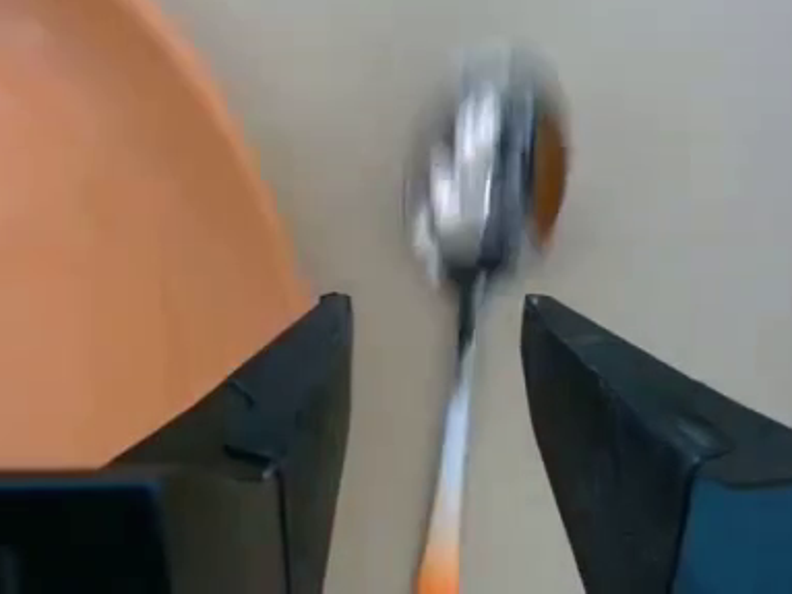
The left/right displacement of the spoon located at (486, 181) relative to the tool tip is 1.3 centimeters right.
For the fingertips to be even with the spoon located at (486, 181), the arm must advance 6.3 centimeters.
